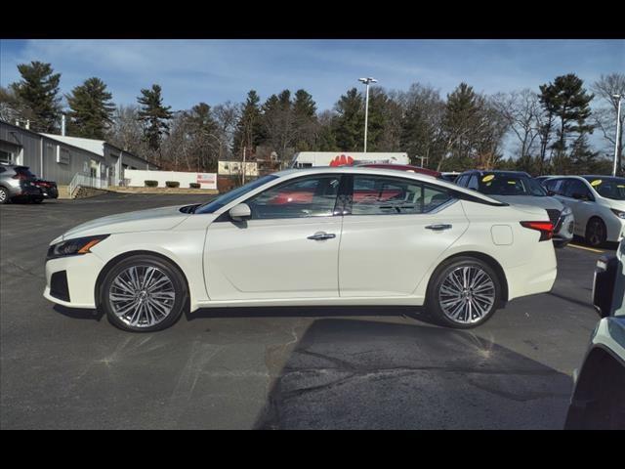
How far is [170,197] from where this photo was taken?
35156 millimetres

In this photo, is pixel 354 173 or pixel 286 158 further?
pixel 286 158

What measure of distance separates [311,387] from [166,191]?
4421 cm

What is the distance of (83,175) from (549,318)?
41149 millimetres

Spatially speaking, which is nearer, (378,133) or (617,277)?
(617,277)

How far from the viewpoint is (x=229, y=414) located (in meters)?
3.12

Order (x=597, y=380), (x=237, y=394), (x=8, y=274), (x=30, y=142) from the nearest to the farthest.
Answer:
(x=597, y=380) → (x=237, y=394) → (x=8, y=274) → (x=30, y=142)

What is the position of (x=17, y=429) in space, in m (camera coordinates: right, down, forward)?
(-1.77, 1.17, 2.89)

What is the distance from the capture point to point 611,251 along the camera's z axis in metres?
10.5

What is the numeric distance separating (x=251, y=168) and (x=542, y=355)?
50788mm

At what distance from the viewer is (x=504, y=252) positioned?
4.97 metres

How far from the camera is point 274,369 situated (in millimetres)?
3850

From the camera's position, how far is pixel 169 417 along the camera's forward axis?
3068mm

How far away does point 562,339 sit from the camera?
4.68 m

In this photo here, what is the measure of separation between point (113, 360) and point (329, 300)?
2.01 metres

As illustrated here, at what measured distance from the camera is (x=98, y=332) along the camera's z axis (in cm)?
471

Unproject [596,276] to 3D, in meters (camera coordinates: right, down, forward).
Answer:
(1.68, 0.25, 2.85)

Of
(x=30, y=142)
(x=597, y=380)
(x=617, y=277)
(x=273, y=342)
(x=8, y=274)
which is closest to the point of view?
(x=597, y=380)

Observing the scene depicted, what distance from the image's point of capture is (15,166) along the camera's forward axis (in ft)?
66.8

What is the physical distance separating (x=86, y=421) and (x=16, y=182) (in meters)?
20.3

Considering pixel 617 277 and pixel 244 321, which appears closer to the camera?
pixel 617 277

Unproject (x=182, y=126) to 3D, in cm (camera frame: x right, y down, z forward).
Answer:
(-1971, -1631, 7294)

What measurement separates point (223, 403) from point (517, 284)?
330 cm
